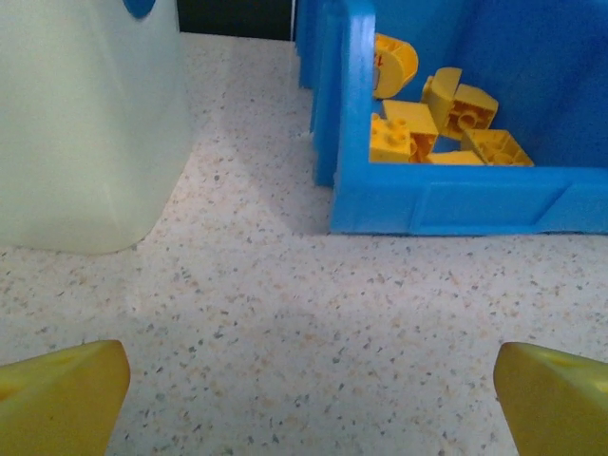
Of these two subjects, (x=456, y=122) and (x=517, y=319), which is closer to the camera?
(x=517, y=319)

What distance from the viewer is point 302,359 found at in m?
0.160

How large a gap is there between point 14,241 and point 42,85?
9.8cm

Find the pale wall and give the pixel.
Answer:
(81, 123)

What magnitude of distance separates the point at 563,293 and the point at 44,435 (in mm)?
230

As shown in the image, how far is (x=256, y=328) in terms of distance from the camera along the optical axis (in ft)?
0.554

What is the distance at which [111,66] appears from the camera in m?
0.139

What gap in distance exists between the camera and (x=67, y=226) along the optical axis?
173mm

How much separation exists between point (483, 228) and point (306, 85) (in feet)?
0.692

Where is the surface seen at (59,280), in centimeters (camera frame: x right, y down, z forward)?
(-11.8, 2.6, 17.6)

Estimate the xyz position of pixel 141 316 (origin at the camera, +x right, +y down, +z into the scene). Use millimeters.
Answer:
(-74, 41, 167)

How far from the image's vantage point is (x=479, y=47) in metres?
0.307

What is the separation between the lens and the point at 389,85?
307 millimetres

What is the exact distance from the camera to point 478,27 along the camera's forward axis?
1.007 feet

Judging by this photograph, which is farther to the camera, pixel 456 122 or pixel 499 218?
pixel 456 122

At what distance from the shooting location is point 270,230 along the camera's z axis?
0.211m

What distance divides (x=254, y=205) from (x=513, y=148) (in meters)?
0.175

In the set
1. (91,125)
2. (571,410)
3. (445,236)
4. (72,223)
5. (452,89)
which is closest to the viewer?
(571,410)
